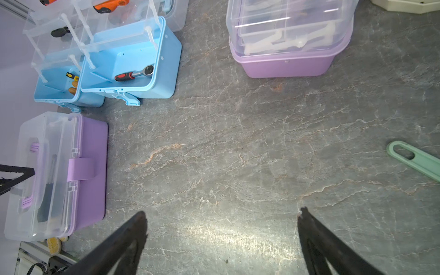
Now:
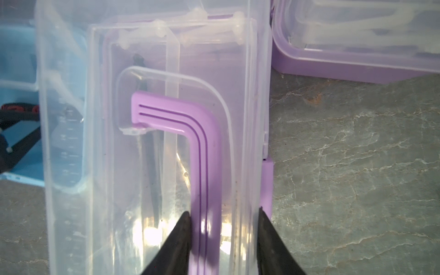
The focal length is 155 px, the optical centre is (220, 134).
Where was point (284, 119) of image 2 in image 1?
[258, 101]
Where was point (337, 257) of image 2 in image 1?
[305, 204]
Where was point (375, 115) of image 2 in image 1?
[320, 92]
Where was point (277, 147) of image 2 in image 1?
[254, 120]
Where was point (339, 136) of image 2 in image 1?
[296, 109]
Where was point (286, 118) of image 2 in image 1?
[259, 101]
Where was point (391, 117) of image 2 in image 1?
[332, 92]
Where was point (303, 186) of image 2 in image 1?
[273, 146]
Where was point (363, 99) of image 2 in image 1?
[310, 83]
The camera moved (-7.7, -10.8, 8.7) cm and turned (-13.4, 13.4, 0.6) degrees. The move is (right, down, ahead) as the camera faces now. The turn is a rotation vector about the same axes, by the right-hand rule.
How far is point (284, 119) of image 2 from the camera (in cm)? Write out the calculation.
In image 1: (258, 101)
Lens distortion: small
With the camera's turn undone = (258, 101) rotated by (13.4, -13.4, -0.6) degrees = (222, 62)
Parallax in x = 222 - 284 = -62 px
Pixels from centre = 222 - 220 = 2 px
Depth = (focal length * move right - pixels from centre * move ahead) / parallax = (155 * (-7.7) - 2 * 8.7) / (-62) = (-1193.5 - 17.4) / (-62) = -1210.9 / (-62) = 19.5 cm
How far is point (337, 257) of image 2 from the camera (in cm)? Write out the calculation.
In image 1: (305, 204)
Lens distortion: small, but non-square pixels can throw off triangulation
Depth ≈ 19.7 cm
